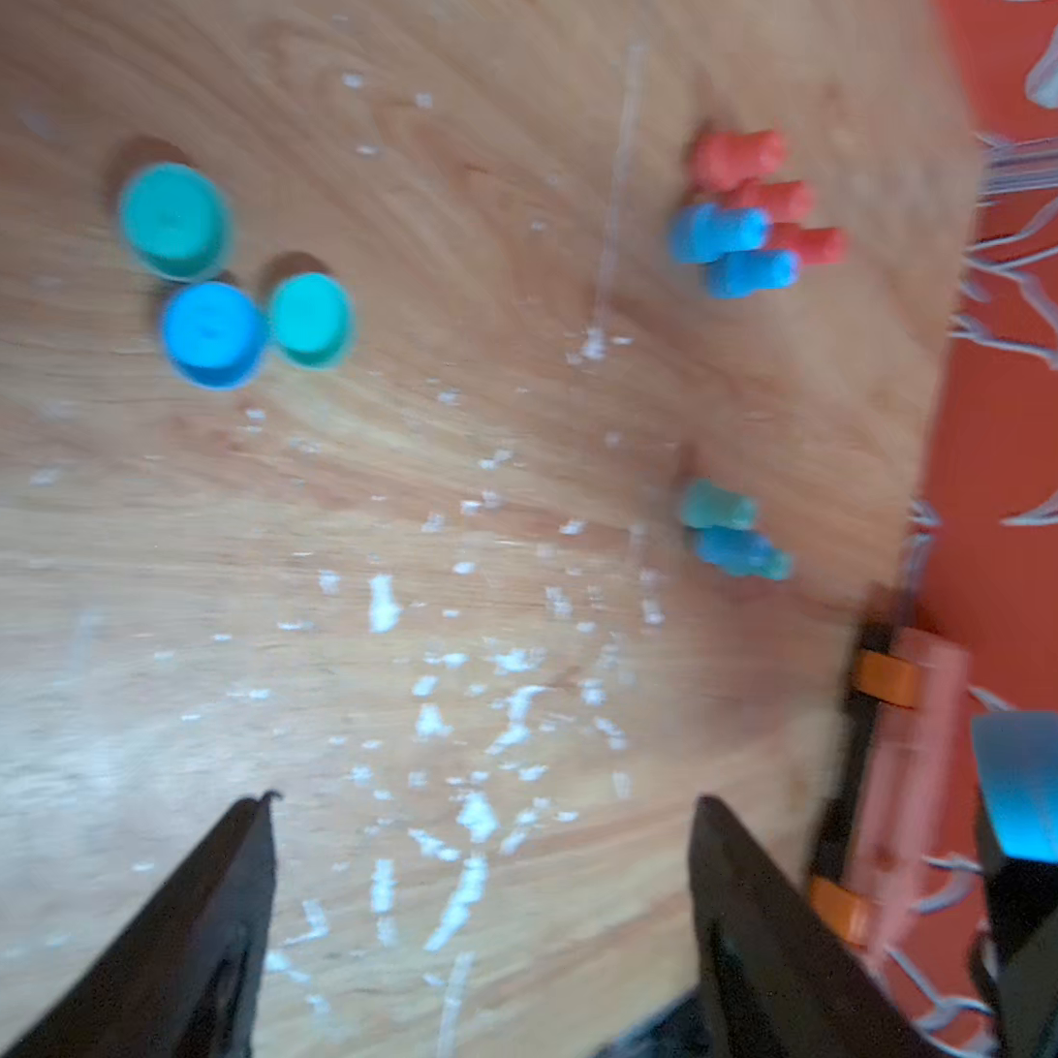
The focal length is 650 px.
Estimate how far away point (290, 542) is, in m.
0.204
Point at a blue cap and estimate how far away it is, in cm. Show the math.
Position in the image: (212, 335)
Edge pixels: (185, 377), (240, 290)
Apparent span = √((240 − 185)² + (377 − 290)²) = 103 px
True span ≈ 2.6 cm
Depth = focal length × true span ÷ apparent span = 650 × 2.6 ÷ 103 = 16.4 cm
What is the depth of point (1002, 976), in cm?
16.4
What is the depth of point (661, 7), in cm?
29.0
